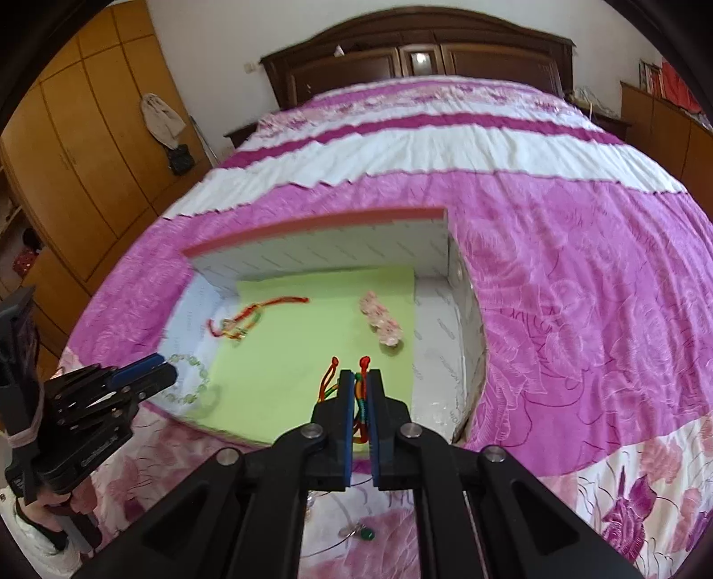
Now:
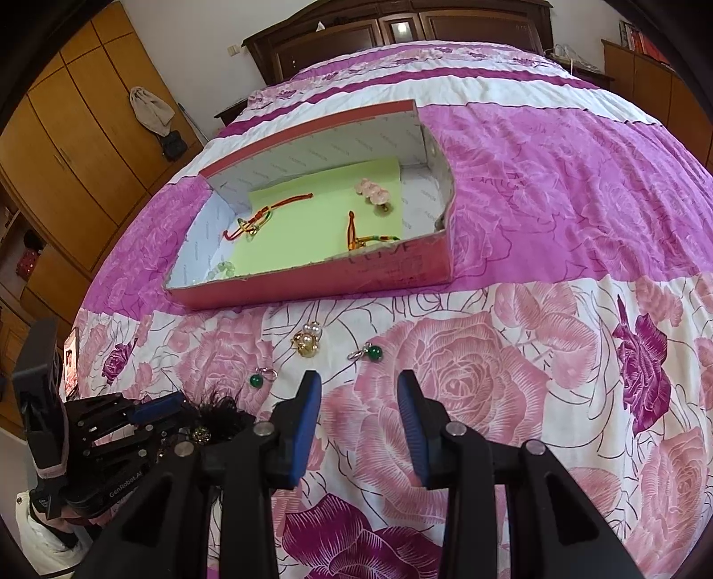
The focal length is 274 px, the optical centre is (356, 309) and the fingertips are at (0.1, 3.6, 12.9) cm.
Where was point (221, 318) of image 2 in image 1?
[207, 445]
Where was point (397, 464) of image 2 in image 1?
out of view
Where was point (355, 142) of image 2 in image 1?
[364, 247]
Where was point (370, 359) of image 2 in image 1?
[362, 538]
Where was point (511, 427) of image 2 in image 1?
out of view
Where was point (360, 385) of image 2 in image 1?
[351, 560]
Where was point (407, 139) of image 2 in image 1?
[429, 250]
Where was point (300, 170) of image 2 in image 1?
[295, 268]
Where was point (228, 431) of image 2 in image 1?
out of view
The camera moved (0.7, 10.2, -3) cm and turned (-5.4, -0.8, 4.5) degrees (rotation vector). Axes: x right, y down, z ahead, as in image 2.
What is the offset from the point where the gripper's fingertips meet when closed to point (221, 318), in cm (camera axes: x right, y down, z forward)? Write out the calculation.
Same point in image 1: (207, 445)
Lens distortion: too large to triangulate
Depth by eye ≈ 23.5 cm
Right of the camera ≈ -12.7 cm
Down from the camera ≈ 0.8 cm
From the fingertips = (right, down, depth) - fingertips = (-12.7, 0.8, 23.5) - (0.1, 3.6, 12.9) = (-12.8, -2.8, 10.6) cm
Between the fingers? no
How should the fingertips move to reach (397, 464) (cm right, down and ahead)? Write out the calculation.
Same point in image 1: out of view, so can't triangulate
Depth by eye ≈ 12.7 cm
Right of the camera ≈ 2.1 cm
Down from the camera ≈ 8.2 cm
From the fingertips = (right, down, depth) - fingertips = (2.1, 8.2, 12.7) - (0.1, 3.6, 12.9) = (2.0, 4.6, -0.2) cm
Between the fingers? no
